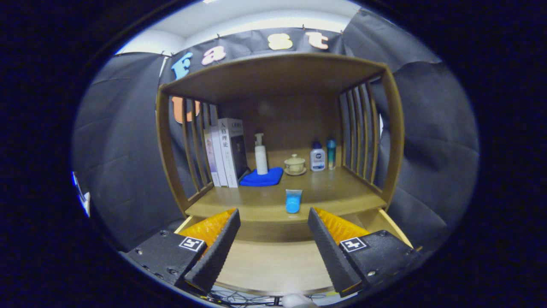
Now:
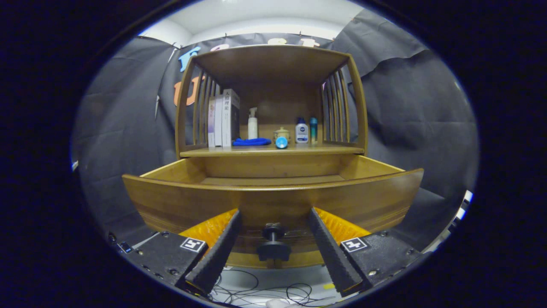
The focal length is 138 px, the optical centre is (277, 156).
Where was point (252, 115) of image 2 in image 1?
[258, 143]
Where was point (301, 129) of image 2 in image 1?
[317, 156]
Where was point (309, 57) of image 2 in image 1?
[325, 68]
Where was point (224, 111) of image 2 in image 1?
[223, 149]
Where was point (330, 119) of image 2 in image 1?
[352, 145]
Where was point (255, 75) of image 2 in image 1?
[255, 92]
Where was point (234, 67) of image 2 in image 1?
[224, 87]
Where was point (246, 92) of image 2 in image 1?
[249, 113]
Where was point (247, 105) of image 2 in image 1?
[252, 128]
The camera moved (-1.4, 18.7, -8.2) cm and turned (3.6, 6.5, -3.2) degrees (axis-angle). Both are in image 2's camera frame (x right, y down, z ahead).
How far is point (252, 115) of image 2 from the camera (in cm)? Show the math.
Same point in image 1: (258, 143)
Lens distortion: too large to triangulate
Estimated depth ≈ 62.2 cm
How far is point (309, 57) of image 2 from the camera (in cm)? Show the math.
Same point in image 1: (325, 68)
Lens distortion: too large to triangulate
Estimated depth ≈ 36.8 cm
